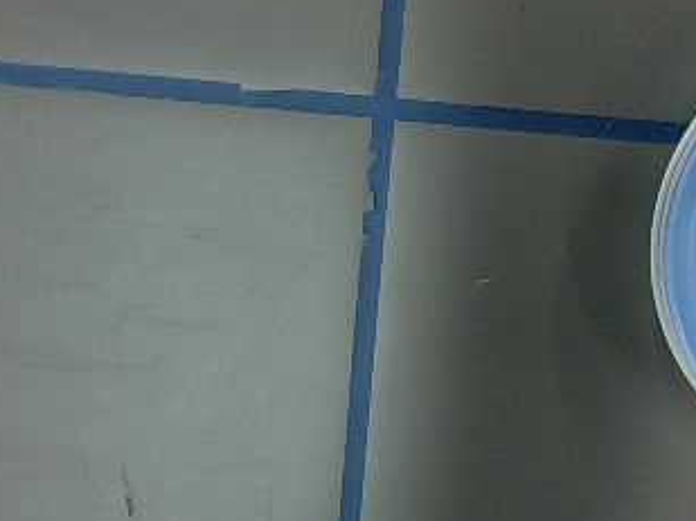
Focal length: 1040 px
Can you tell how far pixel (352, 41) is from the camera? 46.2 centimetres
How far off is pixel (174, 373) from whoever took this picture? 49.5 centimetres
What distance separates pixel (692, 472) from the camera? 48.3 centimetres
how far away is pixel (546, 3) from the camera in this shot 45.3 centimetres
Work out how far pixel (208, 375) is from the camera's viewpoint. 49.4 centimetres
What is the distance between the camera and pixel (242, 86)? 46.9 centimetres
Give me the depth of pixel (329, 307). 48.4 centimetres
